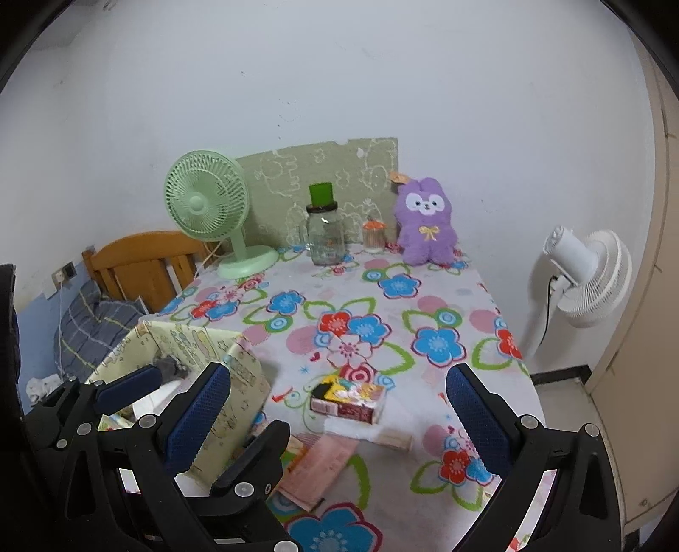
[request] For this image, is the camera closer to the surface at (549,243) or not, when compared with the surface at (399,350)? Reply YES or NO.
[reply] NO
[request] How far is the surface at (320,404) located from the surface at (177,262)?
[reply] about 82.8cm
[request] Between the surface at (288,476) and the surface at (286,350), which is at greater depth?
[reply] the surface at (286,350)
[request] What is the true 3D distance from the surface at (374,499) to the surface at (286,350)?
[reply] about 24.9cm
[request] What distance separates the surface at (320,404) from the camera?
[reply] about 25.9cm
